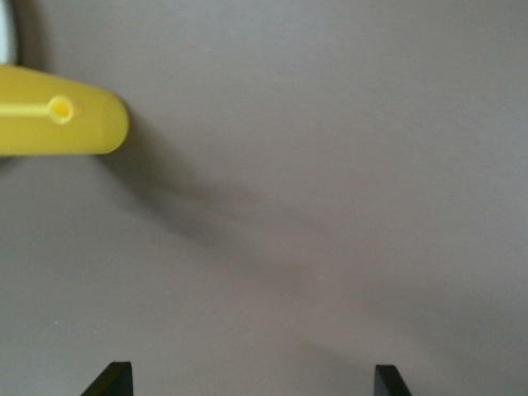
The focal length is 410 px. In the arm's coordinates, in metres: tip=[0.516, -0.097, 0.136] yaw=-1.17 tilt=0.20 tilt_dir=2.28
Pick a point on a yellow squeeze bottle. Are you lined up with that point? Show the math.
Yellow squeeze bottle: pixel (1, 110)
Going straight down, the gripper lands at: (303, 274)
Error right in the picture: about -0.135 m
Error up in the picture: about 0.109 m
Picture right, in the arm's axes = (cos(yaw), sin(yaw)) = (cos(-1.17), sin(-1.17)) = (0.390, -0.921)
Picture up, in the arm's axes = (-sin(yaw), cos(yaw)) = (0.921, 0.390)
Move = error right * picture right + error up * picture up = -0.135 * (0.390, -0.921) + 0.109 * (0.921, 0.390) = (0.048, 0.167) m
New position = tip + move = (0.516, -0.097) + (0.048, 0.167) = (0.564, 0.070) m
Distance to move = sqrt(0.048^2 + 0.167^2) = 0.174 m
Lined up (within 0.02 m)? 0.174 >= 0.02, so no
